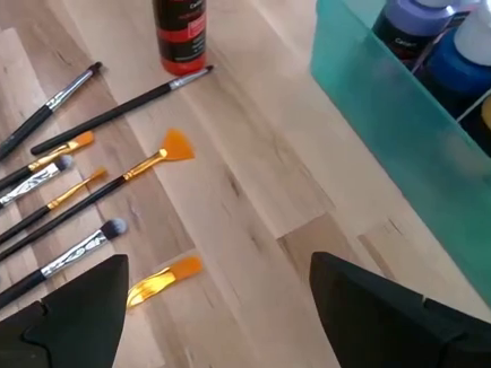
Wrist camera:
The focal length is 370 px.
Prompt: The purple bottle is on the left or the right of the end effector?
Response: Right

Prompt: Tool tip moves 5 cm along its heading. Still short of the purple bottle afterwards? True or false?
Response: True

Prompt: Looking at the wrist camera feed, what's the up/down separation between the purple bottle and the gripper's pointing line?
Response: 7.8 cm up

